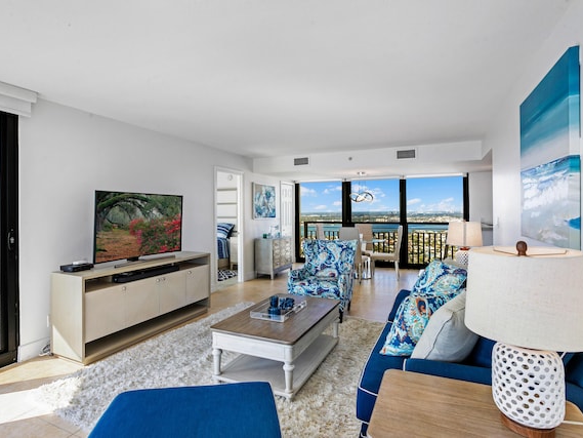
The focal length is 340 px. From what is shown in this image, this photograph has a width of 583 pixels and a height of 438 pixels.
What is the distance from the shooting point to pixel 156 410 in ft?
4.29

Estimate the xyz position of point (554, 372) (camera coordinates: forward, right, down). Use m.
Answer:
(0.98, 0.73, 0.43)

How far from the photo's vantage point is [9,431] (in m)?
1.97

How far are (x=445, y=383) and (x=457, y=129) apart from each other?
13.2 ft

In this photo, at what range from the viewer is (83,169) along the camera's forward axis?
3.42 metres

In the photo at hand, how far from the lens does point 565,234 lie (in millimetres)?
1731

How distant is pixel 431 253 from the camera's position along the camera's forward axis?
7707 millimetres

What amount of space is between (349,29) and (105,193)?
2.64 metres

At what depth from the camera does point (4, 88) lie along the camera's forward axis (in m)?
2.63

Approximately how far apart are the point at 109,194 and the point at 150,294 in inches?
43.8

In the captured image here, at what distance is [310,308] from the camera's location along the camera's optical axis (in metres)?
3.07

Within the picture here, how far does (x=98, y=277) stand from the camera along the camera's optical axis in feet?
10.6

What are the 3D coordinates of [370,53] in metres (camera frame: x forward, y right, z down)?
(2.33, 0.53, -1.12)

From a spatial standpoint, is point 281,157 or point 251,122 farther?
point 281,157

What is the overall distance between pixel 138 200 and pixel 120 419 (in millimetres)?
2725

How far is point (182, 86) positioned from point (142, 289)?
2034mm

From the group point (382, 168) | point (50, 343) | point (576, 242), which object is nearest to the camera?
point (576, 242)

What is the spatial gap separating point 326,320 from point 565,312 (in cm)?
218

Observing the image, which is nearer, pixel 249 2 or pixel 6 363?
pixel 249 2

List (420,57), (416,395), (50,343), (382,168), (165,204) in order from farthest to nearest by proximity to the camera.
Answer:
(382,168) → (165,204) → (50,343) → (420,57) → (416,395)

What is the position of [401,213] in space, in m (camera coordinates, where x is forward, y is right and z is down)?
(7.79, 2.47, -0.12)

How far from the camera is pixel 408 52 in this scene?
91.5 inches

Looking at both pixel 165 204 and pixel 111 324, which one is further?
pixel 165 204
